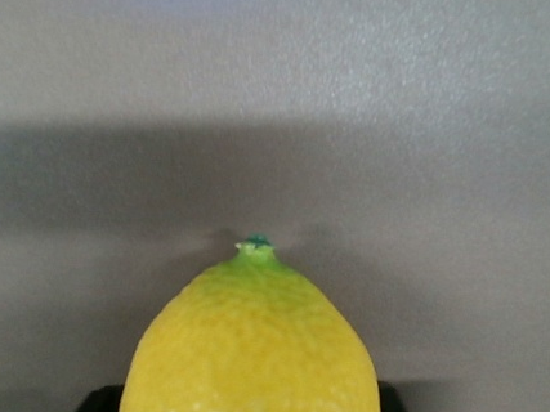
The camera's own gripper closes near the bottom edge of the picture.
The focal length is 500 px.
With respect to the gripper tips, the lateral displacement of the lemon at (249, 393) is 0.5 centimetres right.
